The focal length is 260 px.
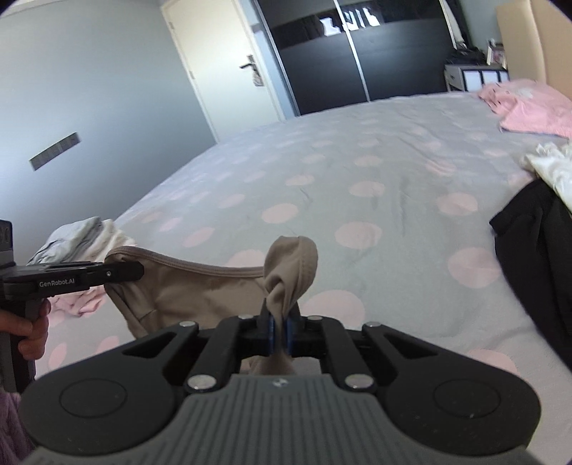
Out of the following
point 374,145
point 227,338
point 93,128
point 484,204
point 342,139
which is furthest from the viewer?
point 93,128

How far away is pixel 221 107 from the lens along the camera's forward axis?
257.9cm

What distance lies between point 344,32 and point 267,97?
0.990m

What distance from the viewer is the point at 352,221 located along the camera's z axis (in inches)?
16.78

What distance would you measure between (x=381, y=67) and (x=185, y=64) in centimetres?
201.5

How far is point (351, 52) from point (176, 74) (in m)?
1.741

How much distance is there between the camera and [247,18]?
1861mm

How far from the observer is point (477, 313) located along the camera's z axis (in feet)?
0.695

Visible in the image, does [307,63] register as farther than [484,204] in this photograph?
Yes

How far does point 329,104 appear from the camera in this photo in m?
2.246

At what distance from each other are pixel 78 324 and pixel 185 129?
243.4cm

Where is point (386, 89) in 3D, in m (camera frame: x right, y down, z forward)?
(0.923, -1.332, 1.945)

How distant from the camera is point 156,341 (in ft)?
0.239

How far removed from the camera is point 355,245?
373 mm

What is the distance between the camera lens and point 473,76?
1.050m

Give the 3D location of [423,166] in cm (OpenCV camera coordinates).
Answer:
(30.5, -16.0, 50.2)

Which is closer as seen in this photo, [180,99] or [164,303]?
[164,303]

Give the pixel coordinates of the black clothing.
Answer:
(529, 243)
